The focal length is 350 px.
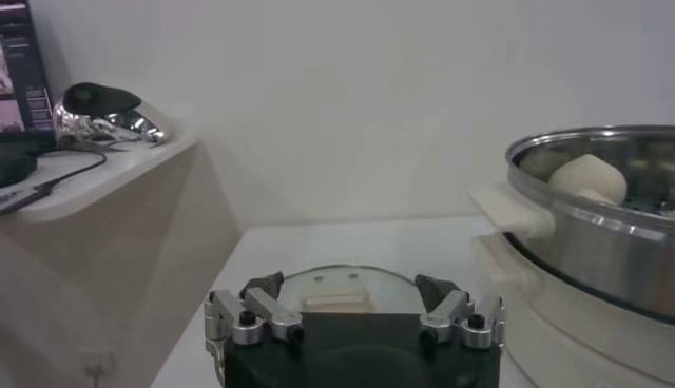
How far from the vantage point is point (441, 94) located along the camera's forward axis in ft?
2.011

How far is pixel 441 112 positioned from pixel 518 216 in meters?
0.381

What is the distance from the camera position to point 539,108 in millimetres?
611

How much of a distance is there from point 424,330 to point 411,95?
0.529 metres

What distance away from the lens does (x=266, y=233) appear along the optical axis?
694 mm

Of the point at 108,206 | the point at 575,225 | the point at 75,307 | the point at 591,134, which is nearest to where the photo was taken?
the point at 575,225

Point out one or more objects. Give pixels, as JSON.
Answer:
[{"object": "cover", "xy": [338, 286]}]

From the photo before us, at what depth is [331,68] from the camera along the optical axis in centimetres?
60.5

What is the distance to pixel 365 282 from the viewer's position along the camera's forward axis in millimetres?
526

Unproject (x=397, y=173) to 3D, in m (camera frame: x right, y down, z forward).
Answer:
(0.112, -0.043, 0.675)

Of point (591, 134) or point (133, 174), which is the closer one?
point (591, 134)

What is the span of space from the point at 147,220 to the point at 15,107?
300 mm

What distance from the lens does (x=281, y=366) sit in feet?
0.425

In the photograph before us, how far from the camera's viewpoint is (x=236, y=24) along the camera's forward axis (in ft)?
1.918

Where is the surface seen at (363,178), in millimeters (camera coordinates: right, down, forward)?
(47, -33, 683)

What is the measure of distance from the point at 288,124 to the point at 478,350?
564mm

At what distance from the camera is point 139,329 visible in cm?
86.5

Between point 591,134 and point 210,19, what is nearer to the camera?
point 591,134
